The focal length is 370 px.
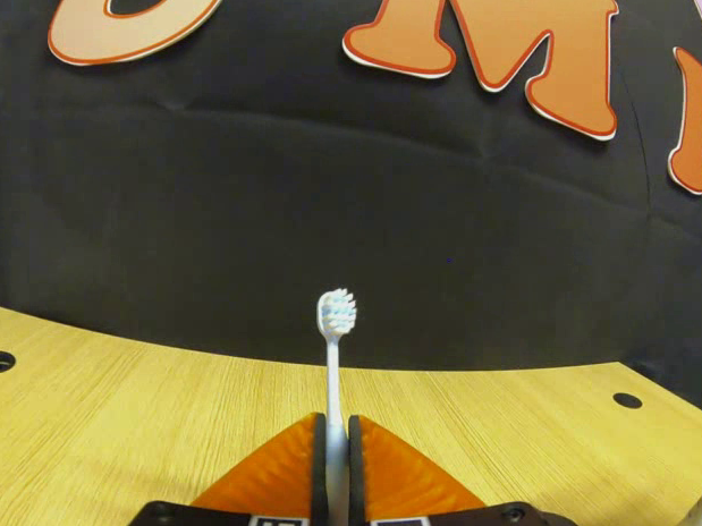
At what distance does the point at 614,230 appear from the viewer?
460mm

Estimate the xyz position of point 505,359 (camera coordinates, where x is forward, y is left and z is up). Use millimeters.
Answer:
(516, -244, -172)

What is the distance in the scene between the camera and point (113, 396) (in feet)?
0.989

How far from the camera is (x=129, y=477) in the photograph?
20.1 centimetres

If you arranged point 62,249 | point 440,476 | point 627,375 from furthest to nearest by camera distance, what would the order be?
point 627,375 → point 62,249 → point 440,476

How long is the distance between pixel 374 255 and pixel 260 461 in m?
0.345

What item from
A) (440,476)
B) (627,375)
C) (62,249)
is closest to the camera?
(440,476)

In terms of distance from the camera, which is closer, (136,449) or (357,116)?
(136,449)

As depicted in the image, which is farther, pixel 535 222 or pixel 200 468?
pixel 535 222

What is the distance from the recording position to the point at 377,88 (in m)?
0.357

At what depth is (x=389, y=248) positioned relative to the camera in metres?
0.426

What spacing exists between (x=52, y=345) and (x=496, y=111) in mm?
661

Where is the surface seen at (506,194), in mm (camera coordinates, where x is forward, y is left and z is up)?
(416, -194, 97)

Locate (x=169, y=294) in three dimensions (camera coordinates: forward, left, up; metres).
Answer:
(0.409, 0.225, -0.044)

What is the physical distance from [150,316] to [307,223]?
249 millimetres

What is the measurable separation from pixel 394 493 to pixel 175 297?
406 millimetres

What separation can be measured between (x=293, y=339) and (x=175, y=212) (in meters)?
0.232

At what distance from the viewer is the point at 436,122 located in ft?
1.243

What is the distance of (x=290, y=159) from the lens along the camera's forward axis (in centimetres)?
37.4

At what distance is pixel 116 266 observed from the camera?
0.386 m

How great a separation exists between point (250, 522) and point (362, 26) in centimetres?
45.4

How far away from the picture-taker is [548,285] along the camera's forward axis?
0.476 meters
